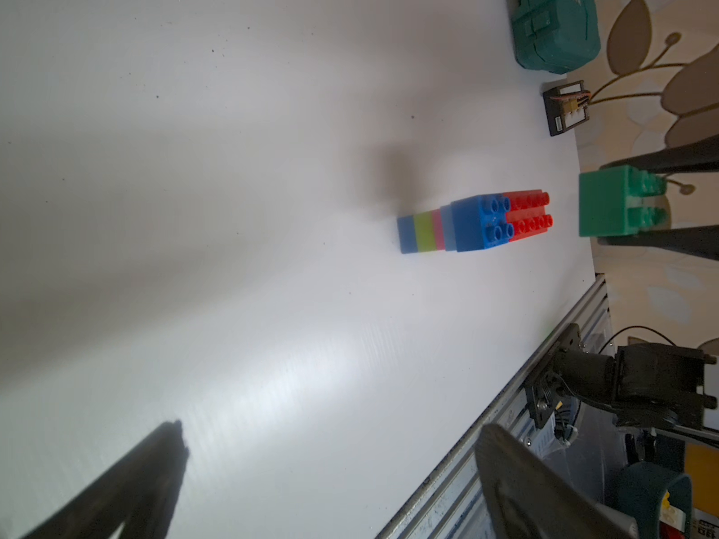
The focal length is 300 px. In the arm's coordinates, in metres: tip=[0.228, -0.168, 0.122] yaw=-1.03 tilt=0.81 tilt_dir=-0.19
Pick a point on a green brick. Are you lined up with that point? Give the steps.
Green brick: at (605, 200)
Spot straight below the gripper: (227, 371)
Gap right in the picture ≈ 0.150 m
Gap up in the picture ≈ 0.088 m
Picture right, in the arm's axes = (cos(yaw), sin(yaw)) = (cos(-1.03), sin(-1.03)) = (0.515, -0.857)
Picture up, in the arm's axes = (-sin(yaw), cos(yaw)) = (0.857, 0.515)
Move = gap right · picture right + gap up · picture up = 0.150 · (0.515, -0.857) + 0.088 · (0.857, 0.515) = (0.153, -0.083) m
New position = tip + move = (0.228, -0.168) + (0.153, -0.083) = (0.381, -0.251) m
Length of the move = √(0.153² + (-0.083)²) = 0.174 m
Lined up (within 0.02 m)? 0.174 ≥ 0.02, so no
